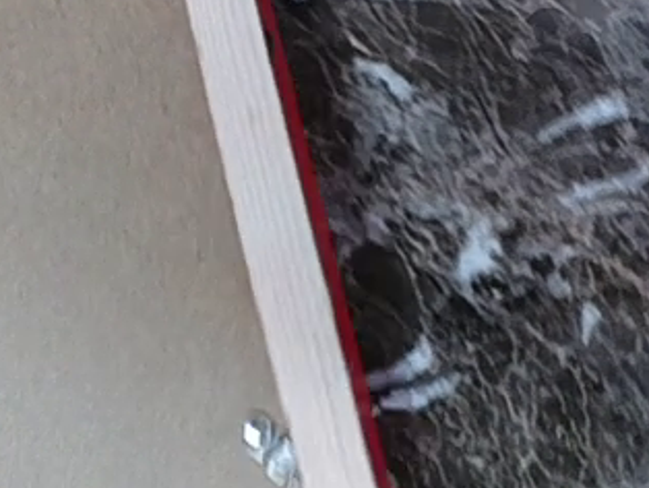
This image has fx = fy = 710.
At what distance from the camera does the spot at pixel [228, 211] appear?
A) 16cm
B) 77cm
C) 170cm
D) 35cm
Answer:
A
Give me the range from the camera to the spot at pixel [195, 379].
A) 8cm
B) 4cm
C) 2cm
D) 16cm
Answer:
D
The spot at pixel [308, 253] closer than 40cm to the lens?
A) Yes
B) No
Answer:
A
What depth does the camera see the spot at pixel [352, 439] at?
A) 7cm
B) 15cm
C) 3cm
D) 2cm
Answer:
B
What depth would a depth sensor at the camera report for the spot at pixel [577, 27]?
A) 16cm
B) 30cm
C) 57cm
D) 8cm
Answer:
A
Measure how far the spot at pixel [561, 278] and the spot at pixel [352, 439] are from each other.
A) 3cm
B) 1cm
C) 2cm
D) 6cm
Answer:
D
The spot at pixel [445, 340] is how far from the camera?
A) 33cm
B) 16cm
Answer:
B
